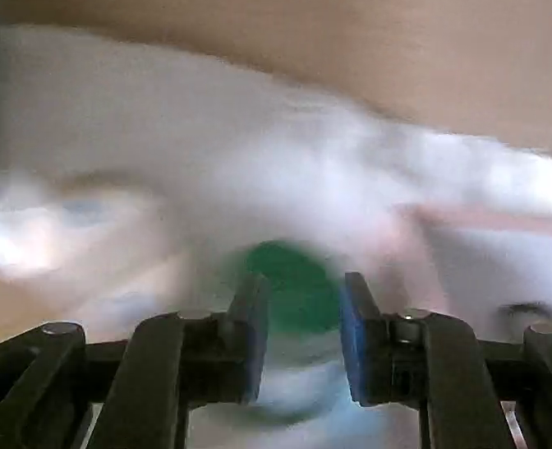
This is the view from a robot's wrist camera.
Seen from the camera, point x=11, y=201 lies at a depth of 33.1 cm.
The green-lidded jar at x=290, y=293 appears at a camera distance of 27.9 cm.
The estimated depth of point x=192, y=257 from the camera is 33.3 cm.
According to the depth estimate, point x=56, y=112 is 34.8 cm from the camera.
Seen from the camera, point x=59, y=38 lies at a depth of 34.7 cm.
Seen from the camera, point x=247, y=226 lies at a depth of 38.2 cm.
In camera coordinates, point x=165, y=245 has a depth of 32.2 cm.
